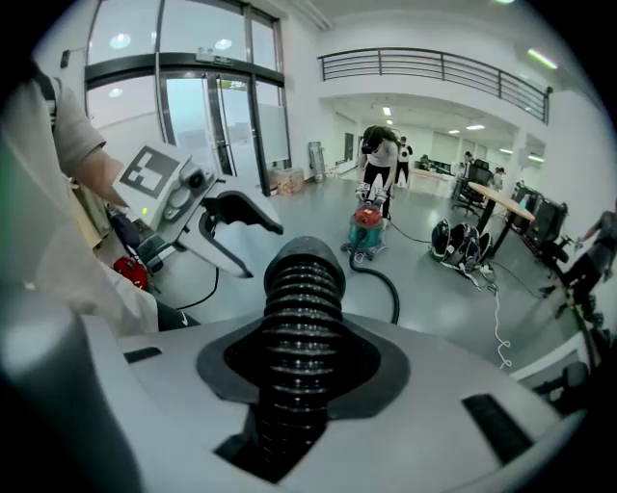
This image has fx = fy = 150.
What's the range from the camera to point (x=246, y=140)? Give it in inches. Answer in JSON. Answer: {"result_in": 93.7}
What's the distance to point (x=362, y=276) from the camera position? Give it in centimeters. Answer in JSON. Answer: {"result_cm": 123.1}
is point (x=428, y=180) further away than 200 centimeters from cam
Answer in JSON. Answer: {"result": true}
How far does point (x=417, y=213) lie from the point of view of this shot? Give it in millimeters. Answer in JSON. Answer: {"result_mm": 2204}
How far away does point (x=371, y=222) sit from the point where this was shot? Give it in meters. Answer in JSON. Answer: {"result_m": 1.227}
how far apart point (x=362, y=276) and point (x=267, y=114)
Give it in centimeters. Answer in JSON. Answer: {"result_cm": 360.1}
